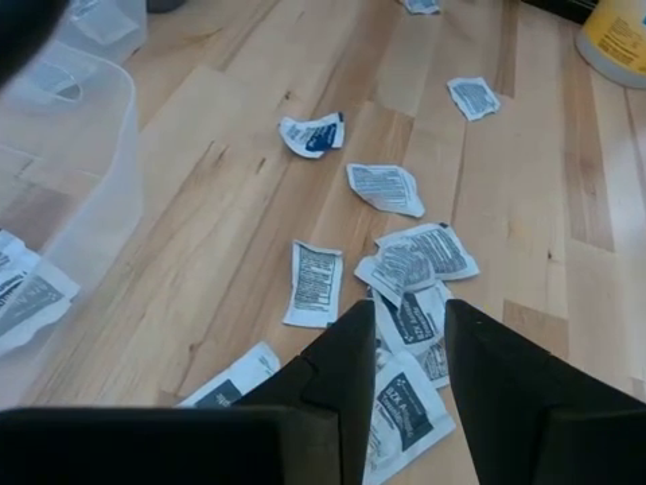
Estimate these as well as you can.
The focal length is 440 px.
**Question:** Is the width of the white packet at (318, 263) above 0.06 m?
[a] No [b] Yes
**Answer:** [a] No

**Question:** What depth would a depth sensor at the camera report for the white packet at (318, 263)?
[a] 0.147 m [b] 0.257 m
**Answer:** [b] 0.257 m

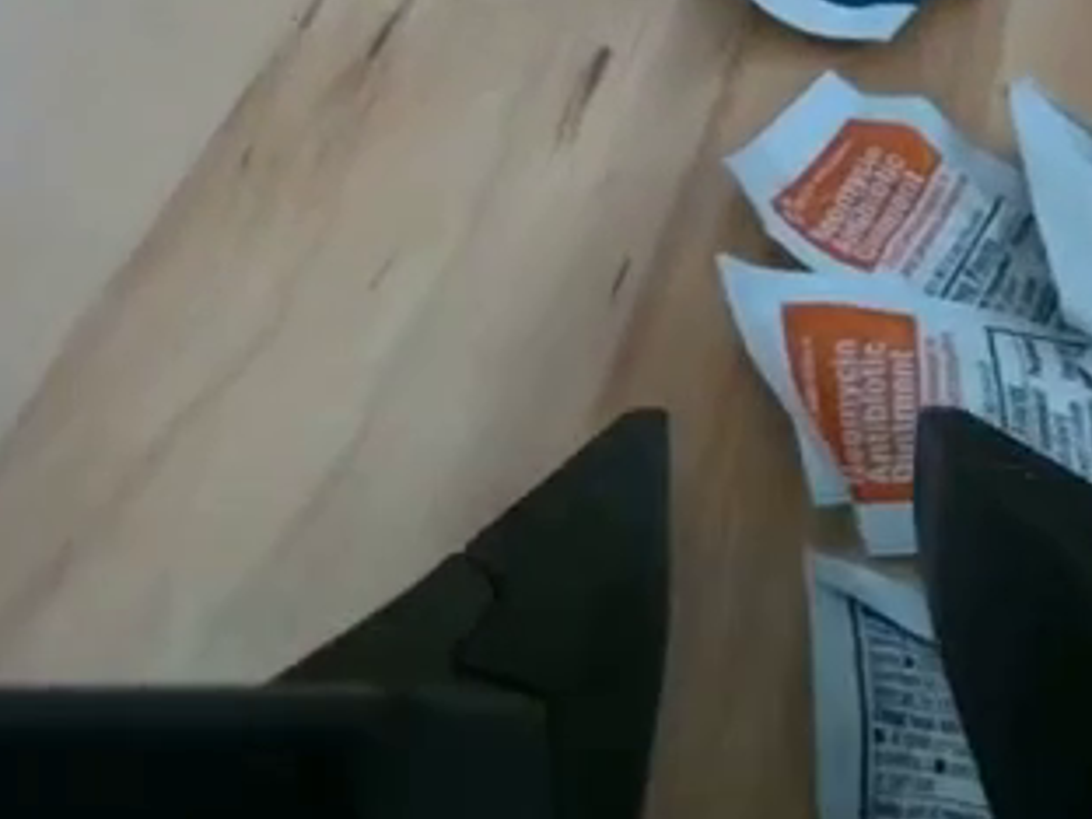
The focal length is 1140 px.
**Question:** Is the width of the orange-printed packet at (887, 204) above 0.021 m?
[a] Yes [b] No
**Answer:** [a] Yes

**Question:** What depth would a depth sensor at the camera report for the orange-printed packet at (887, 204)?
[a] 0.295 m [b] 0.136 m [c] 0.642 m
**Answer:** [b] 0.136 m

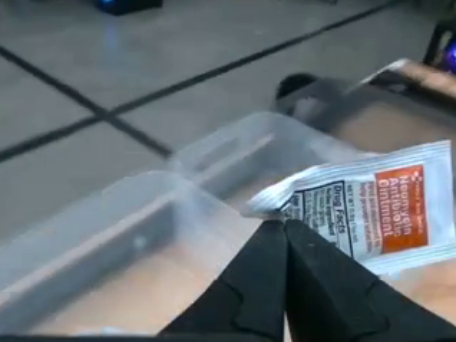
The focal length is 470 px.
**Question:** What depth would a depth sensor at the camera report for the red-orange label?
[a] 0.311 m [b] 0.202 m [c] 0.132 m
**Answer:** [c] 0.132 m

